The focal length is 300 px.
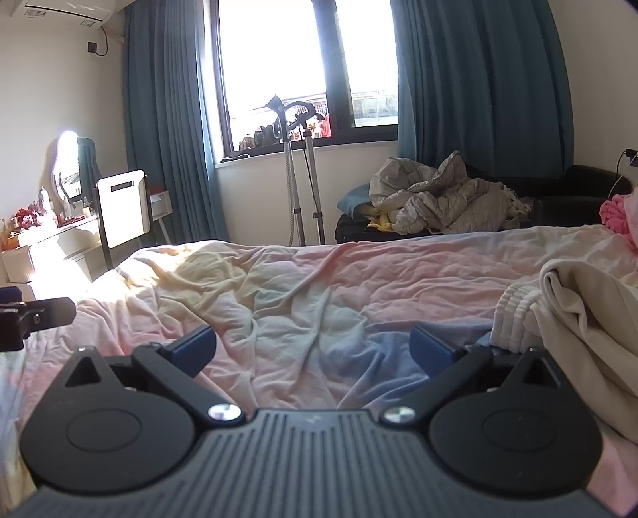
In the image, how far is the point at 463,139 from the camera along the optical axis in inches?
56.61

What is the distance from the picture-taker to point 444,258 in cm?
54.3

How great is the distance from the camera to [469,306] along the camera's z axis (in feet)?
1.303

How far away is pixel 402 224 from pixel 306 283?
802 millimetres

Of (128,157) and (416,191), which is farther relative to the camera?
(128,157)

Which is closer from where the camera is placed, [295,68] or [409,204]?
[409,204]

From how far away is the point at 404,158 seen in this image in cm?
140.4

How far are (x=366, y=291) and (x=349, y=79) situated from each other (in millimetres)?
1659

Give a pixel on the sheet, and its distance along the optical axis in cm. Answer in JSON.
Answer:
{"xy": [303, 303], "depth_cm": 45.0}

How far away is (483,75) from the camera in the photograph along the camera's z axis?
1247mm

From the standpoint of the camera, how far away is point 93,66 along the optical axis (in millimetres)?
1287

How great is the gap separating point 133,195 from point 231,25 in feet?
4.738

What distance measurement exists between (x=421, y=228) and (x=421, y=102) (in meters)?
0.780

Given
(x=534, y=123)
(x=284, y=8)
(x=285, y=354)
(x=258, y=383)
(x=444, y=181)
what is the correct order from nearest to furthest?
(x=258, y=383), (x=285, y=354), (x=444, y=181), (x=534, y=123), (x=284, y=8)

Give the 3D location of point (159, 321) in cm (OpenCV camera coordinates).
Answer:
(-24.6, 10.4, 42.9)

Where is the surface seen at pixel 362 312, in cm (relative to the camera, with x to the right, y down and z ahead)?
(7.4, 8.1, 42.8)

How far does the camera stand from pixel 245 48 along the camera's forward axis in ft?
5.507

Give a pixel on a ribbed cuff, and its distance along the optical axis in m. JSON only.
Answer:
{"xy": [514, 318], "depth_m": 0.251}

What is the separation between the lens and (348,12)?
4.759 ft
